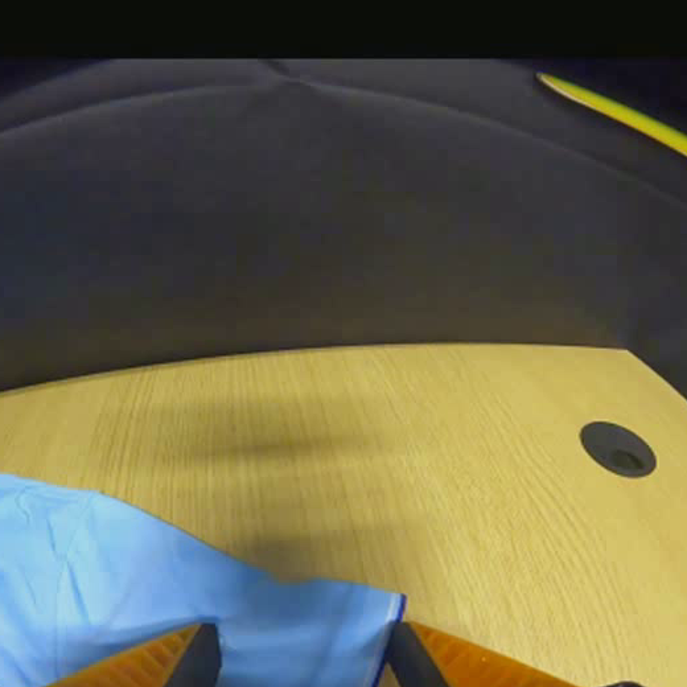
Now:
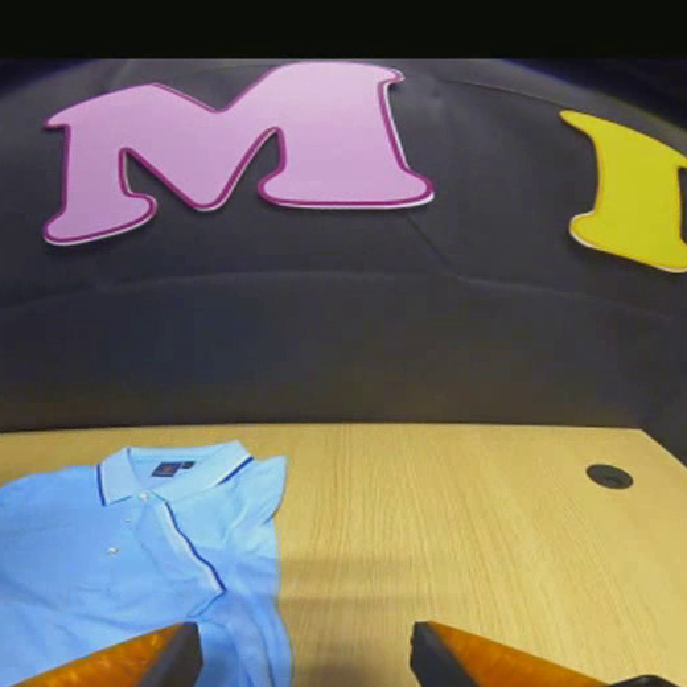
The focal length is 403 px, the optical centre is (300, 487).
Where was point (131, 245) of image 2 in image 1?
out of view
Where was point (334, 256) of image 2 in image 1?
out of view
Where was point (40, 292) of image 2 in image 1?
out of view
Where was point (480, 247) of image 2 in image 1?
out of view
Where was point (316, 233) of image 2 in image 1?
out of view
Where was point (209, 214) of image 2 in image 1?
out of view
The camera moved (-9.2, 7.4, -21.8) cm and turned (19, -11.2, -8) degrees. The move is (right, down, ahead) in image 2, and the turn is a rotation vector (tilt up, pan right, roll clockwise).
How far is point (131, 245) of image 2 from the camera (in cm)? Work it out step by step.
Same point in image 1: out of view, so can't triangulate
Estimated depth ~ 31.2 cm
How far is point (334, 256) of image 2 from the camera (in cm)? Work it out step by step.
Same point in image 1: out of view, so can't triangulate
Estimated depth ~ 33.0 cm
